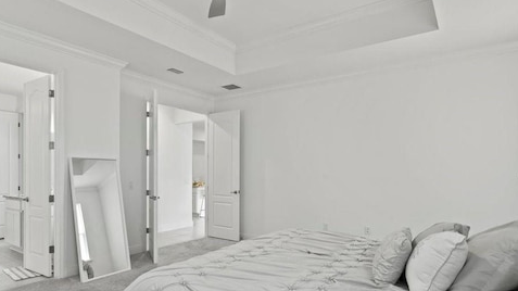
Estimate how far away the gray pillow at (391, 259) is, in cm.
176.8
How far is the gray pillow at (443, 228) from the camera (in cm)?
198.8
